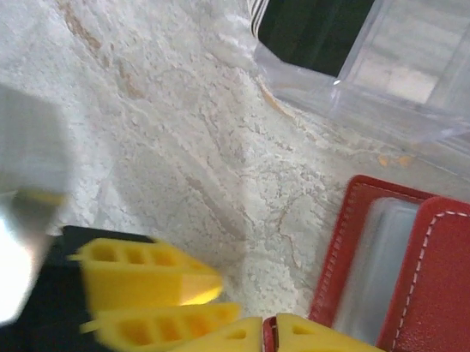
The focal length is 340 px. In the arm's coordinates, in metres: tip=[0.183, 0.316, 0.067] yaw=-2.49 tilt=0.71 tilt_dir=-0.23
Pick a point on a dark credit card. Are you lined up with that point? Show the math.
Dark credit card: pixel (316, 30)
Spot straight below the gripper: (329, 299)
Gap right in the picture ≈ 0.000 m
Gap up in the picture ≈ 0.116 m
Picture right, in the arm's axes = (cos(yaw), sin(yaw)) = (cos(-2.49), sin(-2.49)) = (-0.795, -0.606)
Picture up, in the arm's axes = (-sin(yaw), cos(yaw)) = (0.606, -0.795)
Move = gap right * picture right + gap up * picture up = 0.000 * (-0.795, -0.606) + 0.116 * (0.606, -0.795) = (0.070, -0.092) m
New position = tip + move = (0.183, 0.316) + (0.070, -0.092) = (0.253, 0.224) m
Length of the move = sqrt(0.070^2 + (-0.092)^2) = 0.116 m
Lined up (within 0.02 m)? 0.116 >= 0.02, so no
